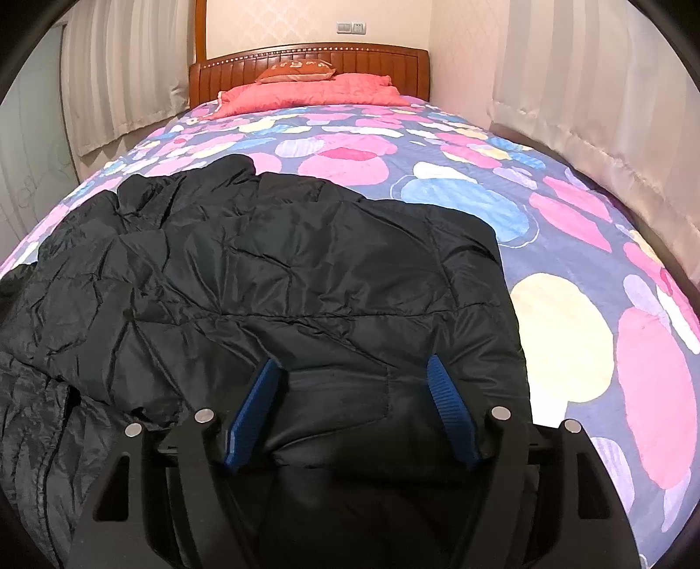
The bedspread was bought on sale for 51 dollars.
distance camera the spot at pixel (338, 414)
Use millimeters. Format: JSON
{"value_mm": 91}

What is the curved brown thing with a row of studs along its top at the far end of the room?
It is the wooden headboard of the bed.

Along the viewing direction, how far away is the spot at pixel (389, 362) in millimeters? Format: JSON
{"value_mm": 108}

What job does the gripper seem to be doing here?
Folding or handling clothing on a bed

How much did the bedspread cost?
51 dollars

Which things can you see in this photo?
There is a bed with a patterned cover, a black puffy garment, red bedding, an orange-red pillow, a headboard, curtains, a wall plate and gripper fingers.

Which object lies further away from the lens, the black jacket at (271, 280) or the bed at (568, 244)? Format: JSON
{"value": "bed"}

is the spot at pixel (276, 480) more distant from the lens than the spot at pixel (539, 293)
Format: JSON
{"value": false}

